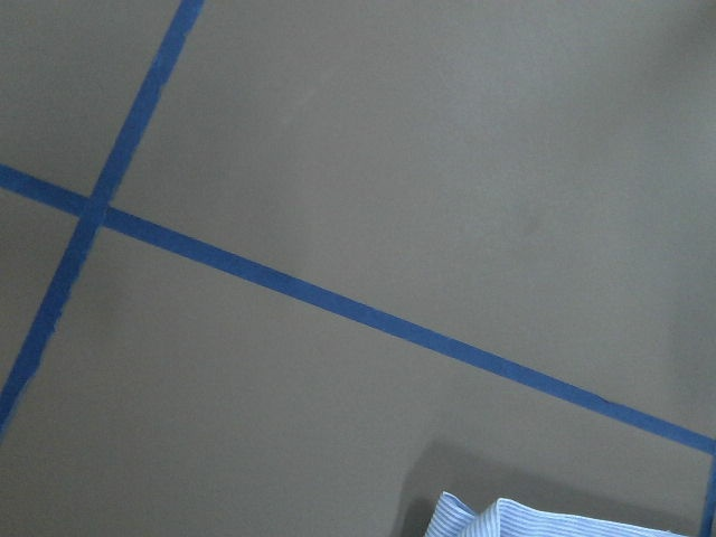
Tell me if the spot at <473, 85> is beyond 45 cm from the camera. no
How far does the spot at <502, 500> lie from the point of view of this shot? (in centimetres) 27.9 cm
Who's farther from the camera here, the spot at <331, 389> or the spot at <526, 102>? the spot at <526, 102>
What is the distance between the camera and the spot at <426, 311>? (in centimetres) 28.8 cm
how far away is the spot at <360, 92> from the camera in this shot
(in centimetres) 29.0 cm
